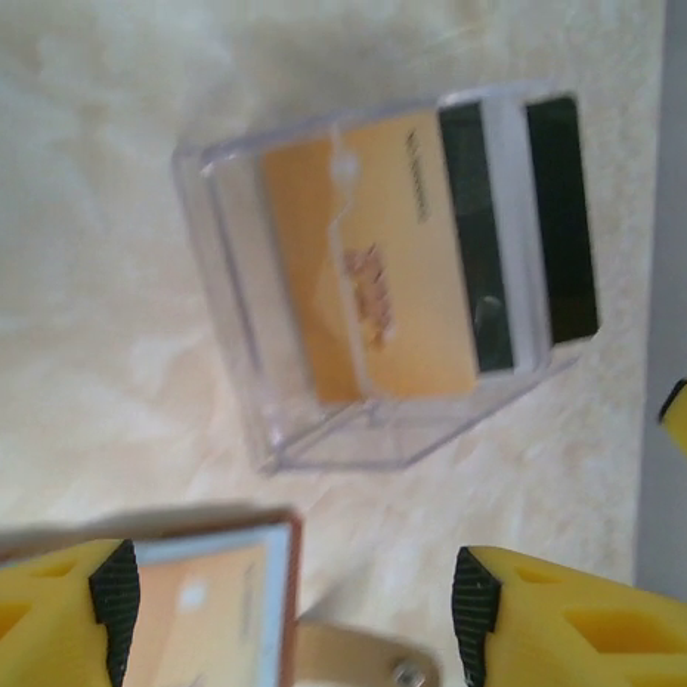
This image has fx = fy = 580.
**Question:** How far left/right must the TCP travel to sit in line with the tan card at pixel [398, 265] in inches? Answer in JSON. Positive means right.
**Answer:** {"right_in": 1.2}

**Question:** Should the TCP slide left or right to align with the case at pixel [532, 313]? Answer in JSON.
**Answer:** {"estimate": "right"}

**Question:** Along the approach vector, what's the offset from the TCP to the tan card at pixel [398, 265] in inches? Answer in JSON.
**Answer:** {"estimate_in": 4.1}

